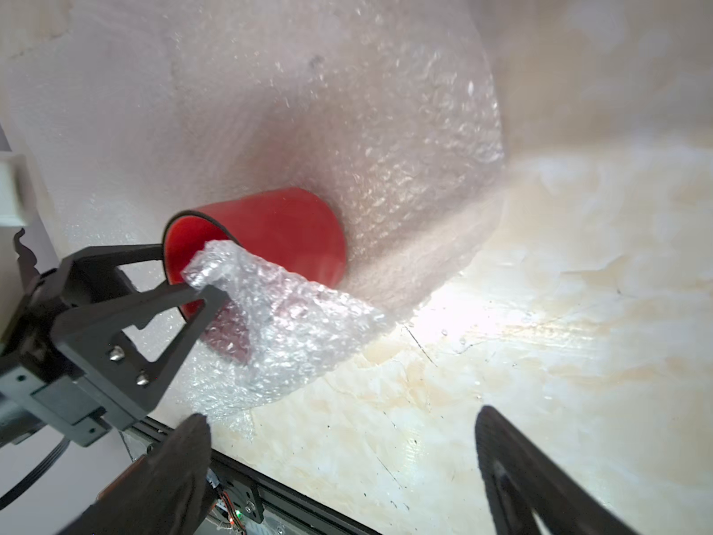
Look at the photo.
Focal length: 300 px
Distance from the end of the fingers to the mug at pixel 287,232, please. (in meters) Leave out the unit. 0.110
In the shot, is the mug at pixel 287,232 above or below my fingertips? above
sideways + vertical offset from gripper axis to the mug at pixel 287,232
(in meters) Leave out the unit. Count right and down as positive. -0.035, -0.022
